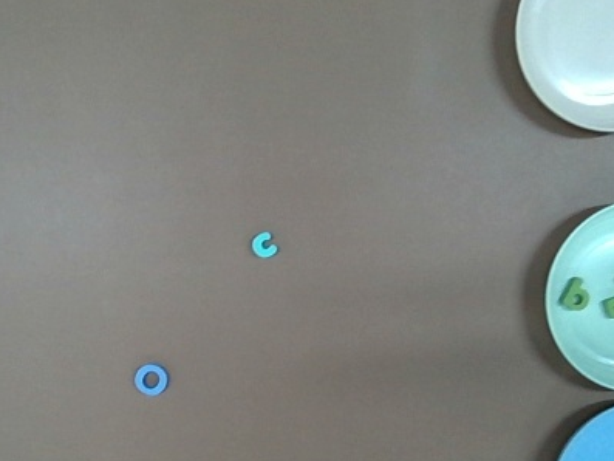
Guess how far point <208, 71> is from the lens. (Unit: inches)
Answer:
24.3
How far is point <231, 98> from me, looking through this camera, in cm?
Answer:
61.9
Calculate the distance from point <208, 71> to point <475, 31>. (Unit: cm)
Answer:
27.8
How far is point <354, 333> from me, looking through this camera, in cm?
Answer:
63.1
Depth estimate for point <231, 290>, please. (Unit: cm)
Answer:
61.5
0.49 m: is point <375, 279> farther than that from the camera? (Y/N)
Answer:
Y
